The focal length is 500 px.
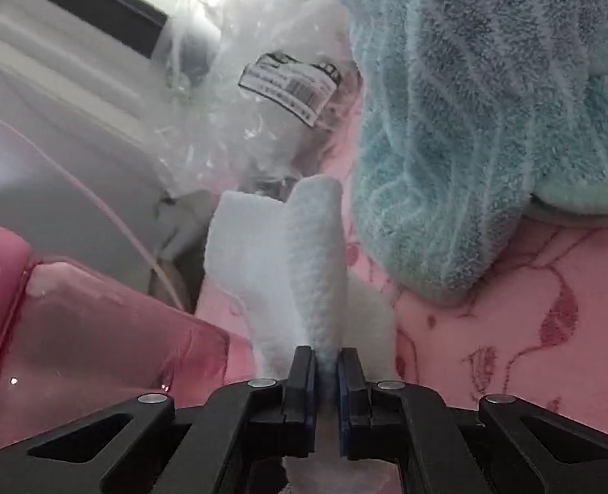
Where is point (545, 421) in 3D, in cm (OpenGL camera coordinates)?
(4.1, -3.0, -7.5)

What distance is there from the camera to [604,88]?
0.130 metres

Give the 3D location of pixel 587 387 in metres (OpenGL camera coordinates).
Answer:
(0.075, -0.037, -0.114)

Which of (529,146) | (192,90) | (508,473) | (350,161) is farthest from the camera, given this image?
(192,90)

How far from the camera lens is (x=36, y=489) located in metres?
0.057

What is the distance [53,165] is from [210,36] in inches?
11.78

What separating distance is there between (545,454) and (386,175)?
15.9cm

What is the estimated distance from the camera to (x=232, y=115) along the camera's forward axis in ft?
1.086

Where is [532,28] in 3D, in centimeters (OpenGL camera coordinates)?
(6.1, 6.0, -11.7)

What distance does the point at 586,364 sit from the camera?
118 millimetres

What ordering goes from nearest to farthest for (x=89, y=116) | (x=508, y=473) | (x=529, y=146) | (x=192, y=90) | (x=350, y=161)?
(x=508, y=473) < (x=529, y=146) < (x=350, y=161) < (x=192, y=90) < (x=89, y=116)

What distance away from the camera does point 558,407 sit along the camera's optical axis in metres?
0.119

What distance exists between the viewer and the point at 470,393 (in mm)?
148

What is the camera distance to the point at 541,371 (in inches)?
5.10

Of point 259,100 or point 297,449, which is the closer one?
point 297,449

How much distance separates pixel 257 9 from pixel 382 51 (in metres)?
0.177

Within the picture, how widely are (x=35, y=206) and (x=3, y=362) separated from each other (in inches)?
19.77

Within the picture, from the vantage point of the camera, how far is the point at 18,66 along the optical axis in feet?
1.455

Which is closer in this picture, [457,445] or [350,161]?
[457,445]

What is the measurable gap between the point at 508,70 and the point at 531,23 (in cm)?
1.6

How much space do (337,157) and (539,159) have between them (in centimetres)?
17.1

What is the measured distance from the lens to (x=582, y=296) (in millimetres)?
129

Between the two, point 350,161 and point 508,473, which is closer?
point 508,473
